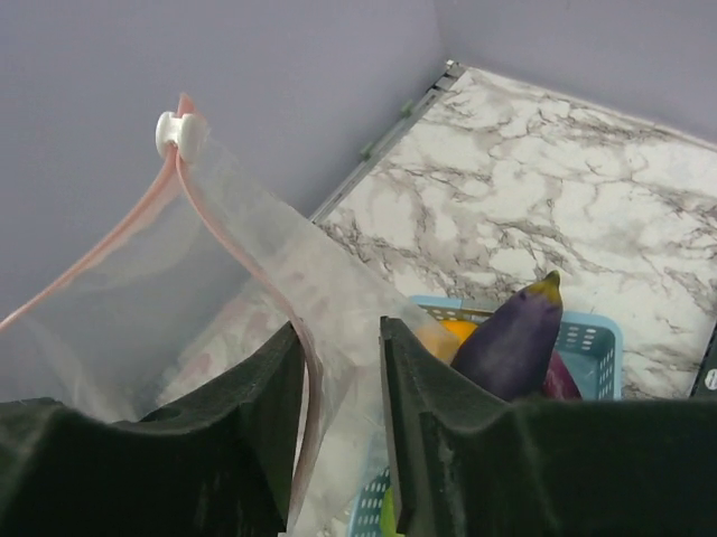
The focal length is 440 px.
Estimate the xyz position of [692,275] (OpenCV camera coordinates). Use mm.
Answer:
(354, 4, 464)

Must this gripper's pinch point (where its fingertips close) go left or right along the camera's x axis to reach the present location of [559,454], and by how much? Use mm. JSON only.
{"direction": "right", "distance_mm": 20}

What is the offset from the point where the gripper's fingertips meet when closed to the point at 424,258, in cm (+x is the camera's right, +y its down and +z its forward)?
(8.7, -3.6, 42.9)

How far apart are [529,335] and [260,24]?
17.47 inches

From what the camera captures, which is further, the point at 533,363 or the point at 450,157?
the point at 450,157

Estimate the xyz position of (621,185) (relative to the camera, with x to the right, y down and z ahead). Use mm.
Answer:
(319, -107, 535)

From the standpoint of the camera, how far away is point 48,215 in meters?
0.449

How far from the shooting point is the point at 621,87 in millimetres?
557

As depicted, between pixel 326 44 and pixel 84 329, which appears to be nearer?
pixel 84 329

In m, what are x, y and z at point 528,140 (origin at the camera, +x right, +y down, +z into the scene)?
(0.231, -0.183, 0.608)

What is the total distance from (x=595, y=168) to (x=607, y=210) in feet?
0.216

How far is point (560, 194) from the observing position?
0.556 m

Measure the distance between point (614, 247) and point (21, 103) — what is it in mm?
619

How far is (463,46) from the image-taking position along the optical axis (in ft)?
2.298

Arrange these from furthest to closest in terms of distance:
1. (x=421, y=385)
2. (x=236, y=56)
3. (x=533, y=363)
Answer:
(x=236, y=56)
(x=533, y=363)
(x=421, y=385)

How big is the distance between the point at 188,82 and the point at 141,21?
7.2 cm

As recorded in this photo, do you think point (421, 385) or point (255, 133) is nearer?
point (421, 385)

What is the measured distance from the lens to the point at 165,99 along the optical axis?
47.0cm

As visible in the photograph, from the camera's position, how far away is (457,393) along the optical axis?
8.3 centimetres

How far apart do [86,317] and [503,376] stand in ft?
1.588

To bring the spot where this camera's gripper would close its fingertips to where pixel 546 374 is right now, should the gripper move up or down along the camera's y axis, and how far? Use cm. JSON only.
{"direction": "down", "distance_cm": 6.8}

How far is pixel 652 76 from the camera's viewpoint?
515 millimetres

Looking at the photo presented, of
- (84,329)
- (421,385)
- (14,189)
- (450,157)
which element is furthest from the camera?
(450,157)

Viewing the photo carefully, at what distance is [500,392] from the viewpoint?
35.8cm

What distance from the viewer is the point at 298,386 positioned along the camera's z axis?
11.8cm

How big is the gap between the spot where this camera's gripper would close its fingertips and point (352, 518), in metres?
0.315

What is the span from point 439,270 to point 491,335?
19.6cm
